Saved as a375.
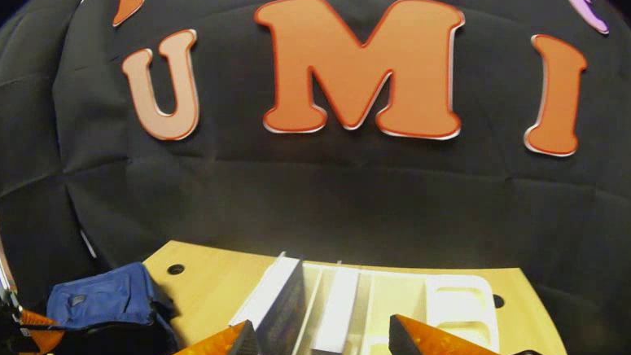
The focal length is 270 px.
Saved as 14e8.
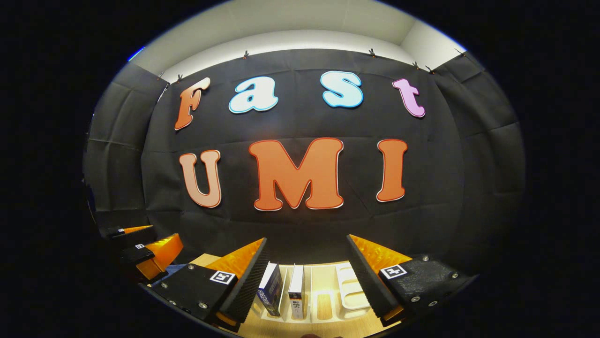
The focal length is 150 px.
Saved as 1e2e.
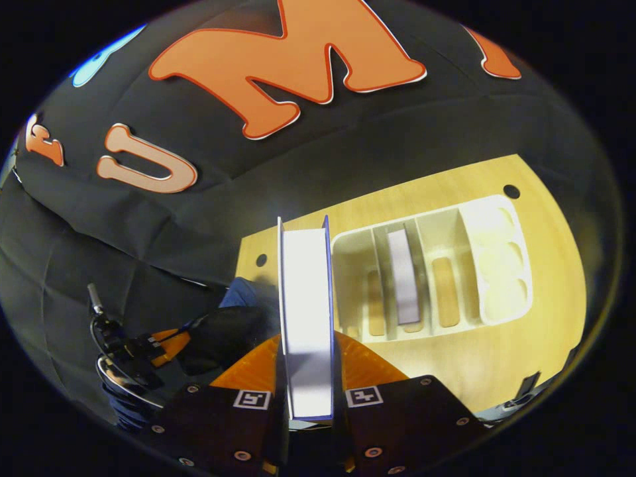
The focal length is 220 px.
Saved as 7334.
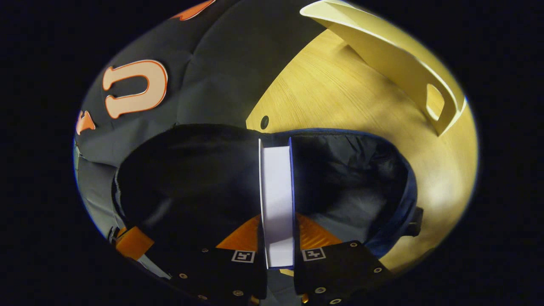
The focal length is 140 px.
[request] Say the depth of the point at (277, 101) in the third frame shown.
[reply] 279 mm.
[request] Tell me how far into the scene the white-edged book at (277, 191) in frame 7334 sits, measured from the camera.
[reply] 138 mm.
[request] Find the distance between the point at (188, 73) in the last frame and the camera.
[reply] 277 mm.
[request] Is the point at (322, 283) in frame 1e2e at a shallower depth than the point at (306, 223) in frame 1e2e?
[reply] Yes.
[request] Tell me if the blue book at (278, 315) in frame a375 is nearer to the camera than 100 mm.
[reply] No.
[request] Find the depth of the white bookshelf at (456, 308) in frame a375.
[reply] 280 mm.
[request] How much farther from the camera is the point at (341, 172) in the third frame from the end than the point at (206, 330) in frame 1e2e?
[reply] 237 mm.
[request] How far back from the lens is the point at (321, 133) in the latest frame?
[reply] 217 mm.
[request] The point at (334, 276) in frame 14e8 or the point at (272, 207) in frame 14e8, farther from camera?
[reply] The point at (272, 207) in frame 14e8.
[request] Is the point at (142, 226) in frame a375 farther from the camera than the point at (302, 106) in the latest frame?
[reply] Yes.
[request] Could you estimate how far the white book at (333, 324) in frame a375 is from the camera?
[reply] 209 mm.
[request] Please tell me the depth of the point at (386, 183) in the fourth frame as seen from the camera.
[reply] 145 mm.
